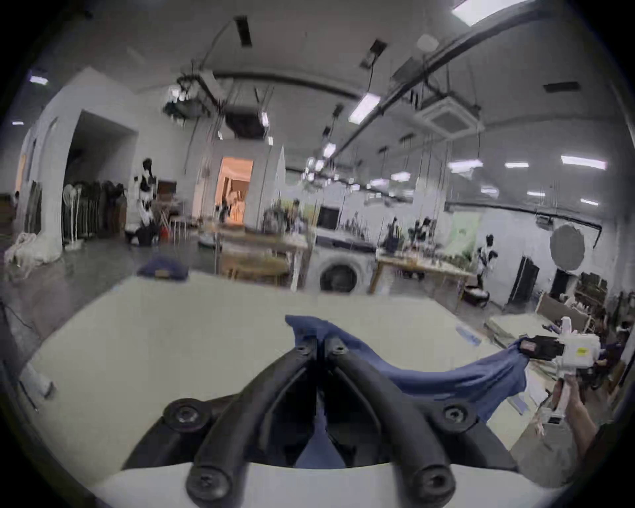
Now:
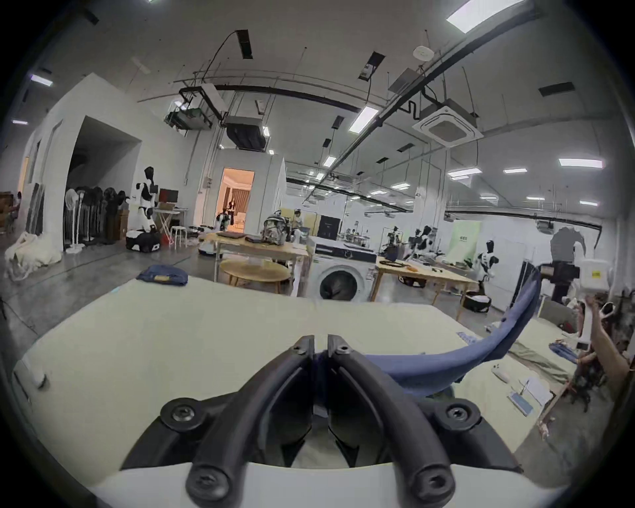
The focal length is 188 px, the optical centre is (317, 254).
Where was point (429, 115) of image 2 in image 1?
[432, 105]
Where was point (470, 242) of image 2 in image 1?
[469, 235]
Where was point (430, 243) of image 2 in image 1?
[429, 235]
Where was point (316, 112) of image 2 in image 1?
[316, 100]
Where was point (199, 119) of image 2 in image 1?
[197, 108]
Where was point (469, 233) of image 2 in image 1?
[469, 227]
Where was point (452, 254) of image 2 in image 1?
[452, 247]
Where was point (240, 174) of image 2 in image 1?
[239, 164]
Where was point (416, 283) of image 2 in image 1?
[415, 275]
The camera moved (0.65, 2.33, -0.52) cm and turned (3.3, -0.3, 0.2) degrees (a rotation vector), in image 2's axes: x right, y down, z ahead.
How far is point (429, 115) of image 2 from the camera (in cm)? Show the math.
Match in image 1: (432, 105)
Lens distortion: too large to triangulate
Depth by eye: about 230.8 cm
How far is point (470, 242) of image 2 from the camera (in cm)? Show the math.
Match in image 1: (469, 235)
Lens distortion: too large to triangulate
Depth by eye: about 406.8 cm
